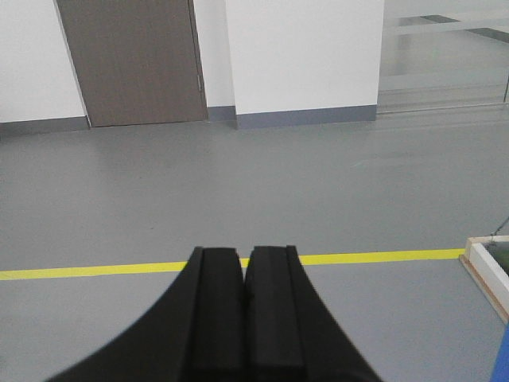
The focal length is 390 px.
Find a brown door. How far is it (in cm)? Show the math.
Location: (136, 60)
Opposite edges: (73, 63), (200, 56)
Size in the image = √((200 − 73)² + (63 − 56)²) = 127 px
Actual size ≈ 89.4 cm
Depth = focal length × actual size ÷ size in the image = 390 × 89.4 ÷ 127 = 274.5 cm
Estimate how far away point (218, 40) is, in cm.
267.9
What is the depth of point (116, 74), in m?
2.813
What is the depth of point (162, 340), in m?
0.087
